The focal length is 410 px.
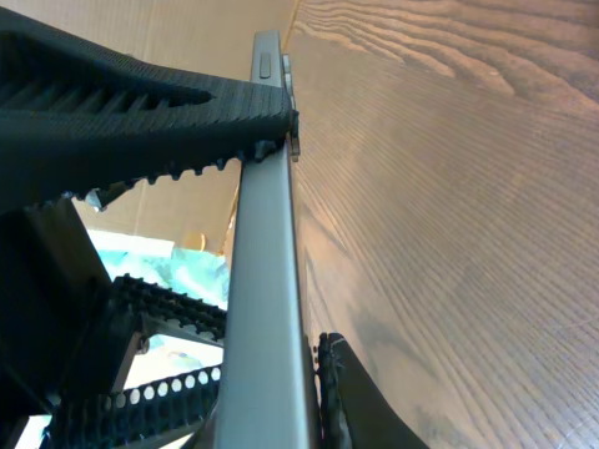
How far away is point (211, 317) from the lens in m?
0.133

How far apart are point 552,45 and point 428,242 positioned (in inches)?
5.62

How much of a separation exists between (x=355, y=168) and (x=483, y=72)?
15.8cm

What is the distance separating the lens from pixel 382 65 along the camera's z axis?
1.309 ft

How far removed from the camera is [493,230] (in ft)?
0.829

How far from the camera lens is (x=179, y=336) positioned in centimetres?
13.2

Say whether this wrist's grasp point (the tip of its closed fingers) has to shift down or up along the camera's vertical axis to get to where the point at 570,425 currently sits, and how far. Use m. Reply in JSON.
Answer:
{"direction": "down", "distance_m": 0.061}

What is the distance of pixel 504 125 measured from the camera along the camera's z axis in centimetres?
25.8

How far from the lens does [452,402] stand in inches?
10.17

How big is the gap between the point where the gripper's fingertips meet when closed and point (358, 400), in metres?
0.031

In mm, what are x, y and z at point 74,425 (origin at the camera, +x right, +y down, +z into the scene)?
(-60, 54, 105)

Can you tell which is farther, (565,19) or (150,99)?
(565,19)

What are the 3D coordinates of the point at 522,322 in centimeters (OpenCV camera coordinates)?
(12.2, 5.4, 22.5)

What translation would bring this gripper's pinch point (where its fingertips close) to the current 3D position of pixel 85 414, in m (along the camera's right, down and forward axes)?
(-0.054, 0.017, 0.011)

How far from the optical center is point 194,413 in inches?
4.17

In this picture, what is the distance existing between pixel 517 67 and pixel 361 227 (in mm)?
182

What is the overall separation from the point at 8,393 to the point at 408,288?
26.4 cm

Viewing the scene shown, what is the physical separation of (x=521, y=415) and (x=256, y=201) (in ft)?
0.715

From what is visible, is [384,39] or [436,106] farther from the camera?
[384,39]

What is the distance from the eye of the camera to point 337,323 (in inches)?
15.53

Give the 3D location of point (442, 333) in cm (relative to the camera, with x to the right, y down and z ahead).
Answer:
(9.5, 7.3, 27.5)

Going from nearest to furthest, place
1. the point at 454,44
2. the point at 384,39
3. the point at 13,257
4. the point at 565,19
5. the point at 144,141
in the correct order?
the point at 144,141, the point at 13,257, the point at 565,19, the point at 454,44, the point at 384,39

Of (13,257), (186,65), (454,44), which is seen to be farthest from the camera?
(186,65)

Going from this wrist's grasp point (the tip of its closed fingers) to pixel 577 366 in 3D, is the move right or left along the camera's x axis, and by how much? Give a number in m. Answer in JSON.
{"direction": "right", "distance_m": 0.136}

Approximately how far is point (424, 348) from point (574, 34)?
0.691ft

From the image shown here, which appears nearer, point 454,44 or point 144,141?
point 144,141

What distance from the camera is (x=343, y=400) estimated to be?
67 millimetres
